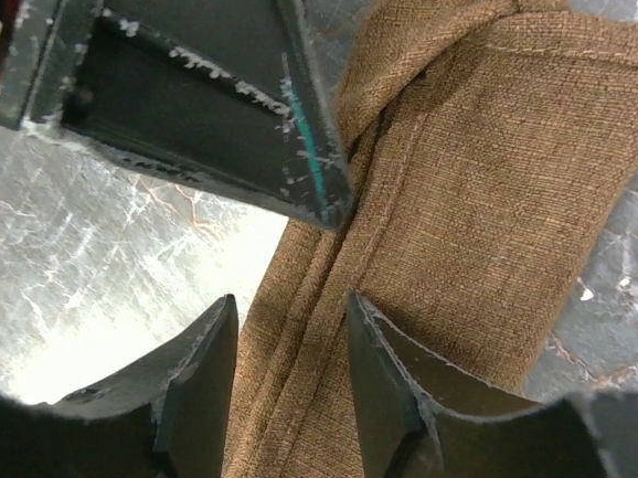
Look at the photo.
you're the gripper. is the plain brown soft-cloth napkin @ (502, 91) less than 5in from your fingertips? Yes
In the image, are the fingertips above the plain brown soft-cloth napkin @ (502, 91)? No
